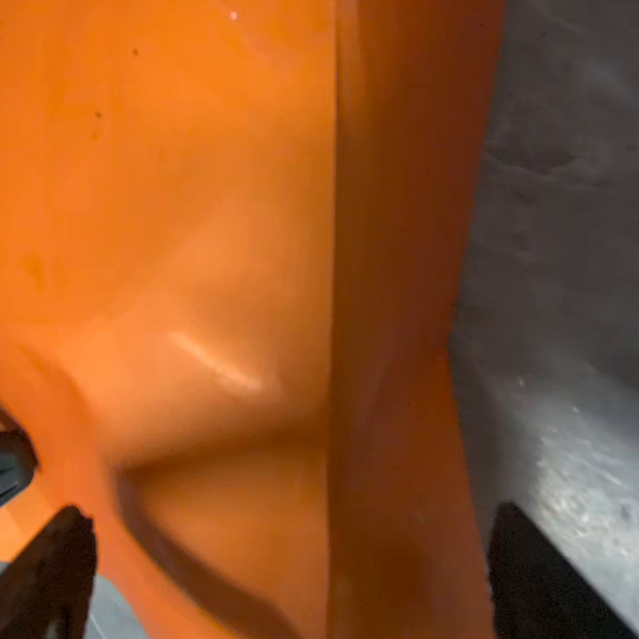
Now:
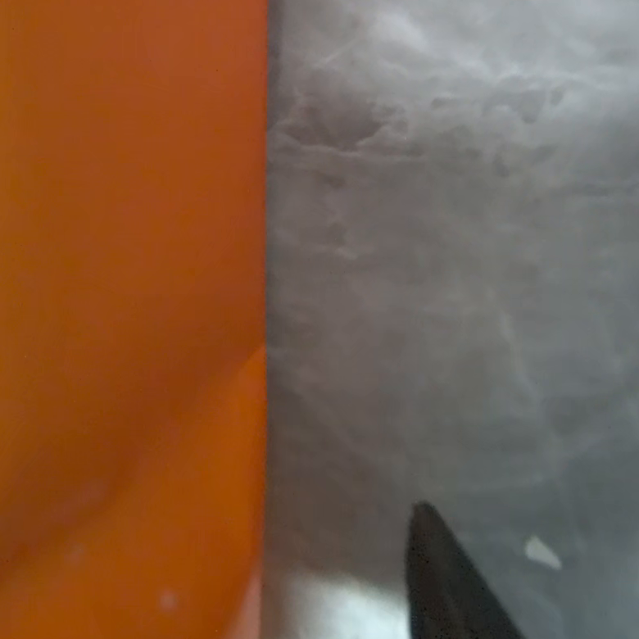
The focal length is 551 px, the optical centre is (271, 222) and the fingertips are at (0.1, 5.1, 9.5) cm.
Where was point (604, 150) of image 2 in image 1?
out of view
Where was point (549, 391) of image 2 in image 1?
out of view
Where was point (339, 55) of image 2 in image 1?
[546, 93]
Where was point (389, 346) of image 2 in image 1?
[554, 336]
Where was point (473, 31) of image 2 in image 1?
out of view
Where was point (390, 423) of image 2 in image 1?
[542, 396]
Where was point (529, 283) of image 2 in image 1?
out of view
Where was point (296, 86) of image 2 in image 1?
[503, 114]
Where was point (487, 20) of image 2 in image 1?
out of view
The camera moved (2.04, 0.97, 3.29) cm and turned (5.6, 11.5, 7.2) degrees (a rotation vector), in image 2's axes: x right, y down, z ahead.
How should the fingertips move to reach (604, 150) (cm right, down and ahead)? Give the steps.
Match in image 1: out of view, so can't triangulate
Depth by eye ~ 9.2 cm
Right of the camera = (x - centre x) * depth / focal length = (604 - 271) * 9.2 / 551 = 5.6 cm
Down from the camera = (y - centre y) * depth / focal length = (150 - 222) * 9.2 / 551 = -1.2 cm
Offset = (right, down, depth) - fingertips = (5.6, -1.2, 9.2) - (0.1, 5.1, 9.5) = (5.5, -6.3, -0.3) cm
Is that point where the fingertips would close? no
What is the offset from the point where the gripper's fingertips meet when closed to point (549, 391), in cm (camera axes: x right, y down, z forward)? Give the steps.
Match in image 1: out of view, so can't triangulate
Depth by eye ~ 9.6 cm
Right of the camera ~ 4.8 cm
Down from the camera ~ 2.7 cm
Offset = (right, down, depth) - fingertips = (4.8, 2.7, 9.6) - (0.1, 5.1, 9.5) = (4.7, -2.4, 0.1) cm
Is that point where the fingertips would close? no
